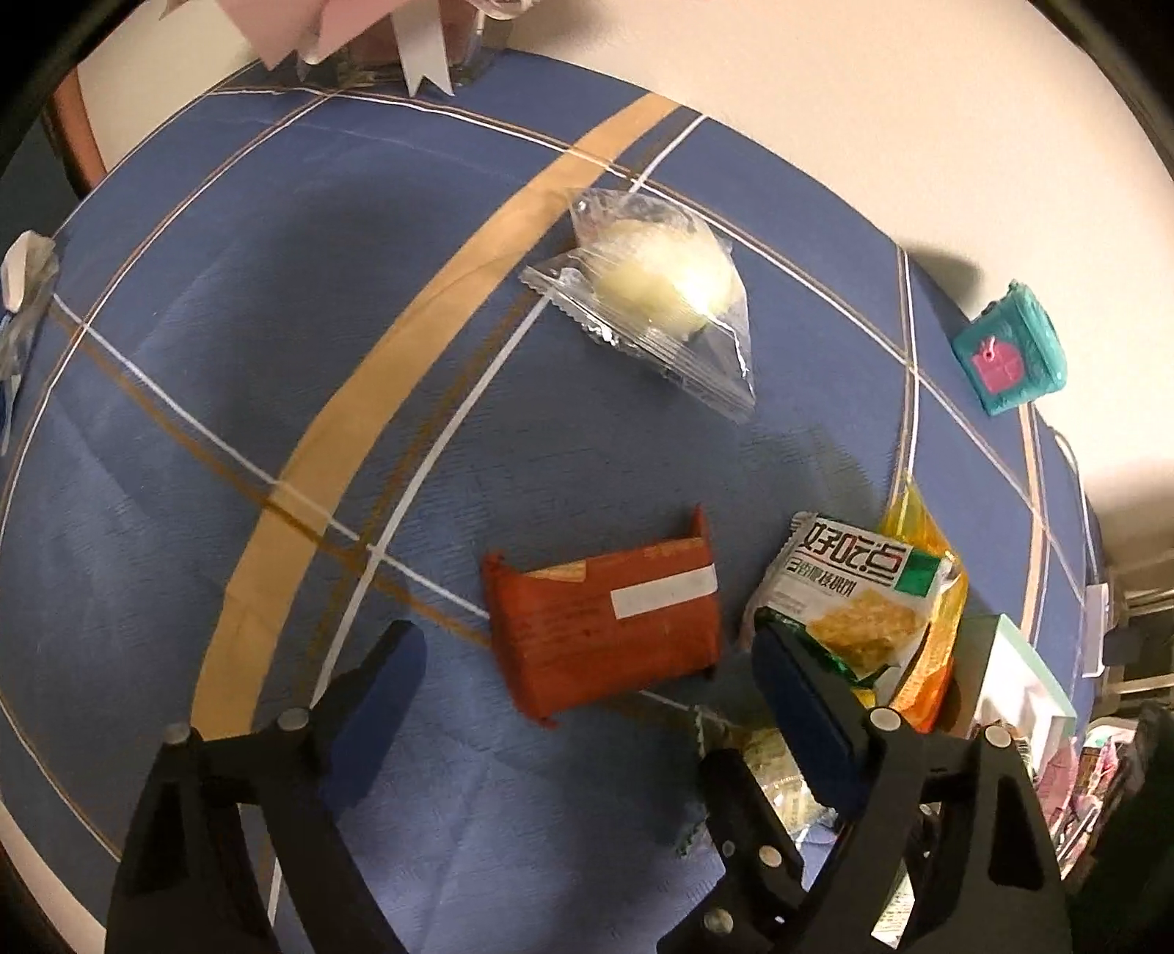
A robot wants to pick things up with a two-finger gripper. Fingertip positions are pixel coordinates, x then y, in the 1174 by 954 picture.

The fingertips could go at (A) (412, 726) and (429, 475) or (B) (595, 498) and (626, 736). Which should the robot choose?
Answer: B

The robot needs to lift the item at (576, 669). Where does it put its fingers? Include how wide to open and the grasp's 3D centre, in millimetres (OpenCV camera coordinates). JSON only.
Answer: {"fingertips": [[589, 522], [610, 721]], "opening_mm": 65, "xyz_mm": [5, 38, 138]}

